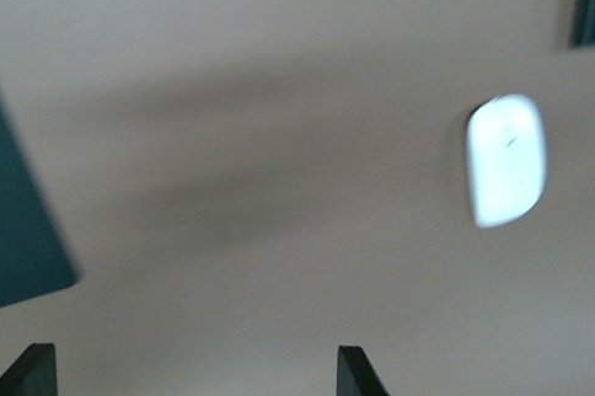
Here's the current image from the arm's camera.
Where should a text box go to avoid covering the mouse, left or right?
left
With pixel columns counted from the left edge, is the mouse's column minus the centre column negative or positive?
positive
